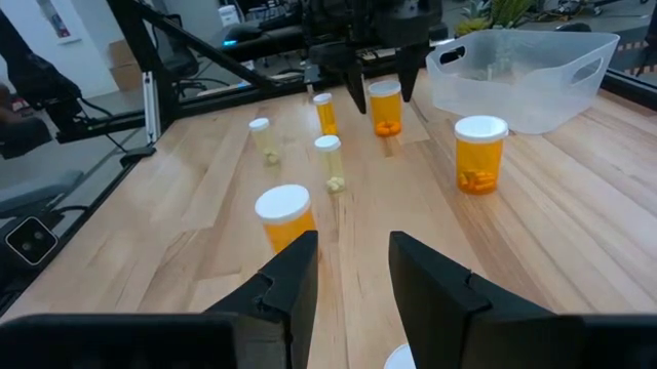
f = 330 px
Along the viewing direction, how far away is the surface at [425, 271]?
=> 0.077 metres.
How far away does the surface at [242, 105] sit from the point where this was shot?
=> 0.719 metres.
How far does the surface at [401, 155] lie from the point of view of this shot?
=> 0.418 metres.
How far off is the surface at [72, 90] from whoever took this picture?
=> 0.693 metres.
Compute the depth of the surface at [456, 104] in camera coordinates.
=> 0.476 metres.
